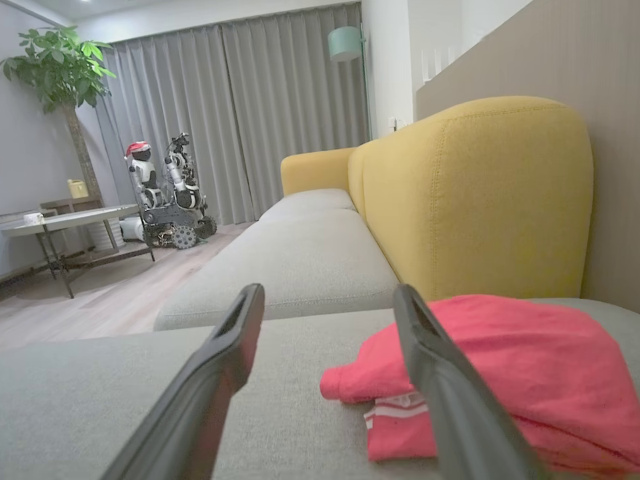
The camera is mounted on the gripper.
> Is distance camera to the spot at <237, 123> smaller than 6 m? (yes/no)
Yes.
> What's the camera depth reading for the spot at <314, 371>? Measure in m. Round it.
0.4
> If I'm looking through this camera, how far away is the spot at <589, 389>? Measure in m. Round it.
0.2
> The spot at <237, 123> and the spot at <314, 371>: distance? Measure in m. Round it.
3.7
